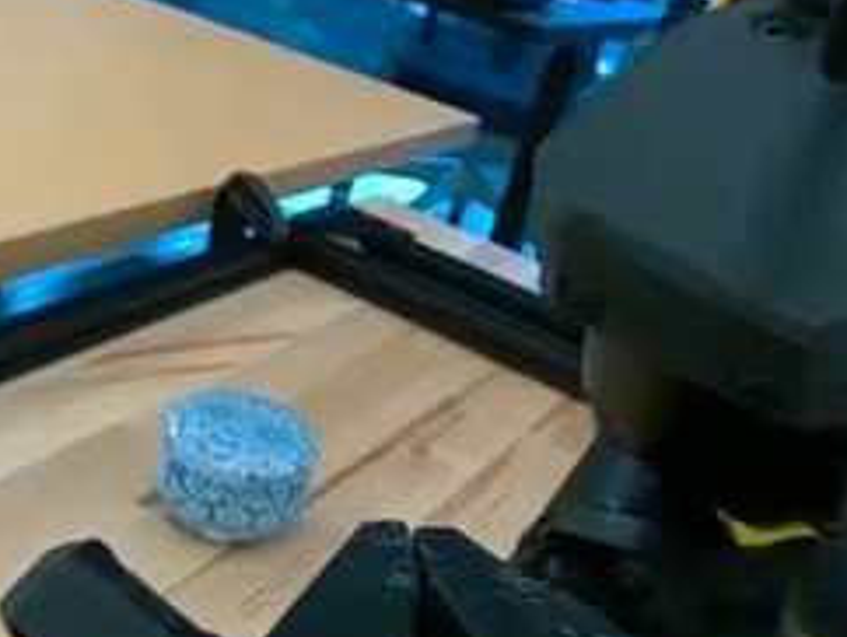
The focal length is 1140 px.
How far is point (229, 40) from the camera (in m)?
1.118
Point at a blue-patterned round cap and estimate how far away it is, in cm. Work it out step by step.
Location: (239, 467)
Edges: (155, 467), (316, 467)
Apparent span = 316 - 155 = 161 px
Actual span ≈ 6.1 cm
Depth = focal length × actual span / apparent span = 1140 × 6.1 / 161 = 43.2 cm
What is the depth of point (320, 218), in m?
0.723
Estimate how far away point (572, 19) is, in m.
2.028
